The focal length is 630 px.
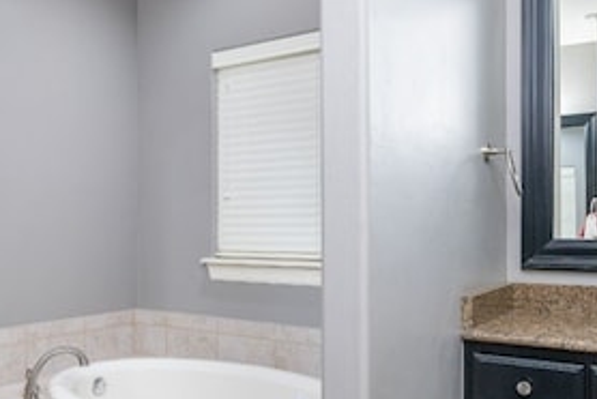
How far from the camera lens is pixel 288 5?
9.51 feet

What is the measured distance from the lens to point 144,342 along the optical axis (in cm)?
325

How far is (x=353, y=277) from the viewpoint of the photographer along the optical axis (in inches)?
54.0

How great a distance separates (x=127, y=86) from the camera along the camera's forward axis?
10.8 ft

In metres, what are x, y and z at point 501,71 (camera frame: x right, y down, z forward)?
(0.72, -0.46, 2.35)

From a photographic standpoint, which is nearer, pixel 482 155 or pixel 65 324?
pixel 482 155

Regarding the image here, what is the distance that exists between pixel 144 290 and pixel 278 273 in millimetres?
860

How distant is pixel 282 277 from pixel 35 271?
44.5 inches

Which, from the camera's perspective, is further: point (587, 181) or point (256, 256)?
point (256, 256)

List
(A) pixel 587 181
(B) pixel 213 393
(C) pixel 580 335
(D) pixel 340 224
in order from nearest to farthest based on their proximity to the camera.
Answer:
(D) pixel 340 224 < (C) pixel 580 335 < (A) pixel 587 181 < (B) pixel 213 393

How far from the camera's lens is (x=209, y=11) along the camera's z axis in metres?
3.12

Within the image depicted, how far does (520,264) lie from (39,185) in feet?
6.78

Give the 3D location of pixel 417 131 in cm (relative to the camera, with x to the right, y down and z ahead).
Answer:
(29, -17, 163)

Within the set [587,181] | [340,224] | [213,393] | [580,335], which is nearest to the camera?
[340,224]

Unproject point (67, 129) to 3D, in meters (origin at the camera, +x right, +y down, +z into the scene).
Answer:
(-1.12, -0.33, 2.96)

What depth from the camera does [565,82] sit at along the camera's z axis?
2328 millimetres

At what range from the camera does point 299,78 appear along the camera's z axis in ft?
9.52

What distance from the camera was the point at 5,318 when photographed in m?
2.63

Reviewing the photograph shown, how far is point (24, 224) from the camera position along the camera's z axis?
108 inches

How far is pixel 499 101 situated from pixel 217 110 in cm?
135

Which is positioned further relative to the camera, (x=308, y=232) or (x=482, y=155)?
(x=308, y=232)

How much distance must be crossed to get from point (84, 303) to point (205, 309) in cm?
59

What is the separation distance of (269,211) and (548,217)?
3.96 ft
